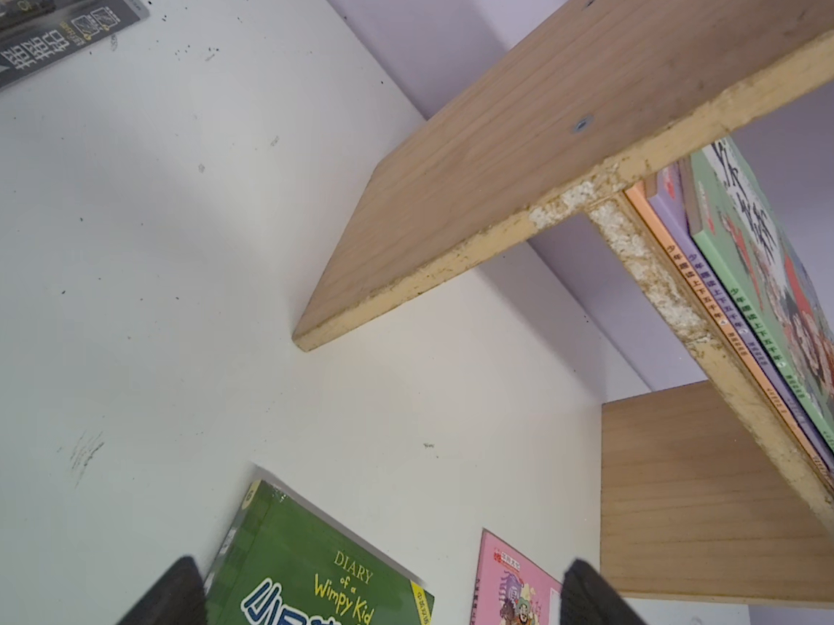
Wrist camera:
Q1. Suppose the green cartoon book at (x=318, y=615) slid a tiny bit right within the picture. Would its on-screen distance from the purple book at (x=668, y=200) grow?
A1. no

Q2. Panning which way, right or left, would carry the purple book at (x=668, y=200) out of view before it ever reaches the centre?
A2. left

